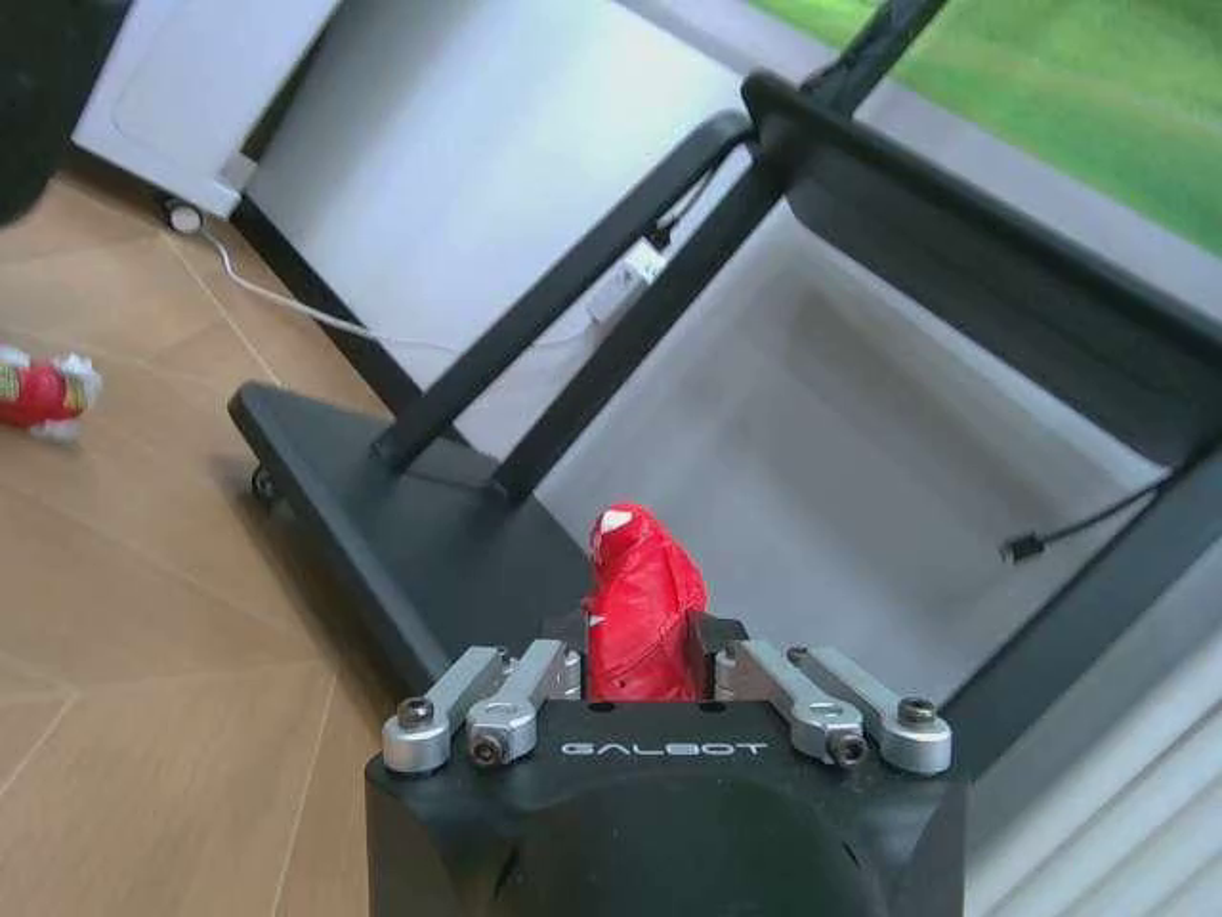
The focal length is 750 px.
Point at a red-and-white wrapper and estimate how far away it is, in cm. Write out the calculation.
Location: (42, 392)
Edges: (41, 434), (51, 360)
Apparent size = sqrt((51 - 41)^2 + (434 - 360)^2) = 75 px
Physical size ≈ 5.8 cm
Distance from the camera = focal length * physical size / apparent size = 750 * 5.8 / 75 = 58.0 cm
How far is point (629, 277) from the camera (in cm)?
98.8
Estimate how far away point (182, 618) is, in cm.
51.4
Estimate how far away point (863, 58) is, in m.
0.779
